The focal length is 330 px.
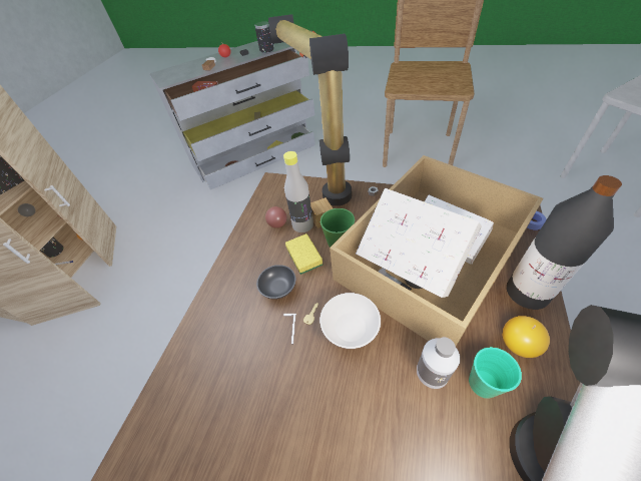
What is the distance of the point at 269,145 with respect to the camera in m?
2.203

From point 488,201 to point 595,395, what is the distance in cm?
54.5

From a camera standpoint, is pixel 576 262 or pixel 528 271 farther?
pixel 528 271

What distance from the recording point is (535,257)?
2.014ft

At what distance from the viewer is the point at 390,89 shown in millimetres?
1704

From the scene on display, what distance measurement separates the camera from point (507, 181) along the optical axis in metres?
1.840

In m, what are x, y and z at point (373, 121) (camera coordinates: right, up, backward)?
(0.384, 0.866, -2.377)

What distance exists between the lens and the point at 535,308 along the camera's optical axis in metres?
0.690

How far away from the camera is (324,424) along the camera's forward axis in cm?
58.8

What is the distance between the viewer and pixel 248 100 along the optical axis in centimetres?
190.0

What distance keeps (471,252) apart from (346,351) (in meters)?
0.354

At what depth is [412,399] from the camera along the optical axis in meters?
0.602

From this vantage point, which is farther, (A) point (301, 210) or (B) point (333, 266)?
(A) point (301, 210)

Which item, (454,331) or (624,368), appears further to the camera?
(454,331)

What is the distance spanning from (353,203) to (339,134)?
0.739 feet

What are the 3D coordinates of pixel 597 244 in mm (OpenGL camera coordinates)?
(452, -6, -531)

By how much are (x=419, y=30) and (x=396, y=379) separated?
1856mm
